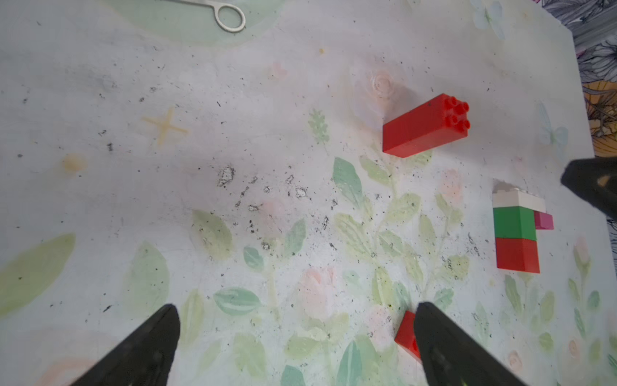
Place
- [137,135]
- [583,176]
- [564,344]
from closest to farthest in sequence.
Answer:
[583,176] < [137,135] < [564,344]

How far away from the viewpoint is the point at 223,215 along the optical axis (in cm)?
20.0

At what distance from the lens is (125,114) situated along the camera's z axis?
0.18 metres

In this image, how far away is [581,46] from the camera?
61.5cm

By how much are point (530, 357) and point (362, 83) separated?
40.2 cm

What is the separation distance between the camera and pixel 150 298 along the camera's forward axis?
17.2 cm

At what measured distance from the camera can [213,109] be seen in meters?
0.21

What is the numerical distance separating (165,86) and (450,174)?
33.8 centimetres

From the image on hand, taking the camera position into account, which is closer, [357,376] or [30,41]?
[30,41]

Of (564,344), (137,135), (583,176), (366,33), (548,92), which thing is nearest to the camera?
(583,176)

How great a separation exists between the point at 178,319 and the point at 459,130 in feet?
0.81

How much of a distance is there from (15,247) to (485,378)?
241 mm

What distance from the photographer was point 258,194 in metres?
0.21

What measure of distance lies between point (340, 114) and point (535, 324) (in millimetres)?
389

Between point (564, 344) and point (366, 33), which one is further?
point (564, 344)

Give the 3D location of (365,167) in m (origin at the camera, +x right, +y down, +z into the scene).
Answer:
(0.061, -0.027, 0.269)

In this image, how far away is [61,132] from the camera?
160 mm

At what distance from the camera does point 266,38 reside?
23.7cm

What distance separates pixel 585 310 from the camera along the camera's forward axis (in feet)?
1.39

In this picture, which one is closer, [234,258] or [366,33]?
[234,258]

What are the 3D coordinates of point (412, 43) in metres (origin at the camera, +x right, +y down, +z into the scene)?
(0.143, -0.193, 0.332)

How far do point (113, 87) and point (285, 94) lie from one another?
0.14 meters

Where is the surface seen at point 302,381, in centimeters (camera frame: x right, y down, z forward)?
(-0.6, 14.7, 21.1)
